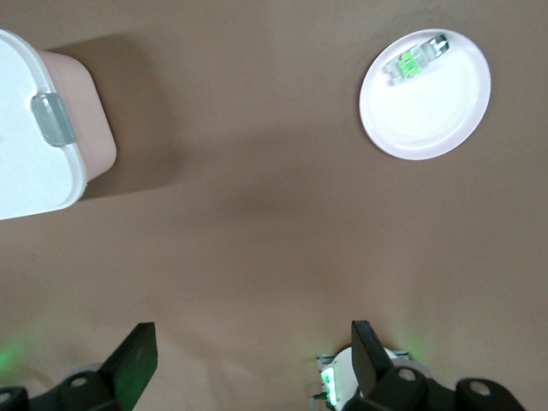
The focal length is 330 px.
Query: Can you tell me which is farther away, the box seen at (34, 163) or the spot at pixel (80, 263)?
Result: The spot at pixel (80, 263).
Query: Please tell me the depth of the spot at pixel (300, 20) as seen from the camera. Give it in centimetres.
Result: 48.4 centimetres.
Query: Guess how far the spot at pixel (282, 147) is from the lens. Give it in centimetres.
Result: 55.7 centimetres.
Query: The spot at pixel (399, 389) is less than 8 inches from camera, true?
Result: Yes.
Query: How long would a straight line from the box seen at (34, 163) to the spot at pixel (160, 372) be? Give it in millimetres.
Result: 575 millimetres.
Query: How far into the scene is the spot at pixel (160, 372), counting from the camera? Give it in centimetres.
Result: 79.3 centimetres.
